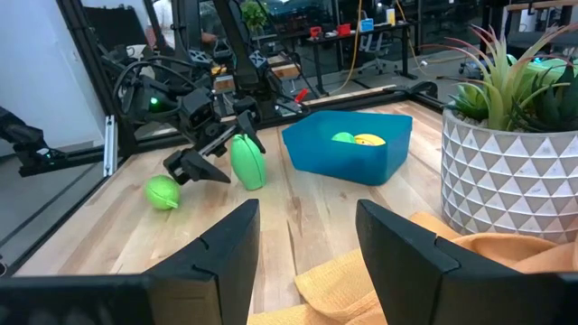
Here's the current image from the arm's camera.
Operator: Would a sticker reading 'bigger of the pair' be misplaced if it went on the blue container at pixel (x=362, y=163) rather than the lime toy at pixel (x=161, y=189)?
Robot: no
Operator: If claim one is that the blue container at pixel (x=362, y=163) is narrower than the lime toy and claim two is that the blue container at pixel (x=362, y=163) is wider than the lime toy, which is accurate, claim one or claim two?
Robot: claim two
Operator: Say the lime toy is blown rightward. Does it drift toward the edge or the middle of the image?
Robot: the middle
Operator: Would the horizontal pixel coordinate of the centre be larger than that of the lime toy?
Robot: yes
